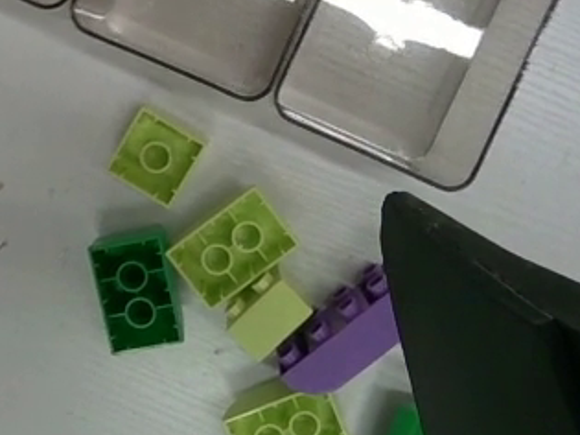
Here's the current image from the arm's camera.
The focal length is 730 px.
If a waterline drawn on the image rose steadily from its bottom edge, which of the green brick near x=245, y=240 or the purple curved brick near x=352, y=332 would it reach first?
The purple curved brick
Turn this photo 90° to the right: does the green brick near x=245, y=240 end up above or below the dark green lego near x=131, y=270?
Below
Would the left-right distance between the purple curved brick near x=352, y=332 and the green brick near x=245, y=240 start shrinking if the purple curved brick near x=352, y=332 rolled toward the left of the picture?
Yes
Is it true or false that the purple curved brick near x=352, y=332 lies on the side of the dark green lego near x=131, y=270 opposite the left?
True
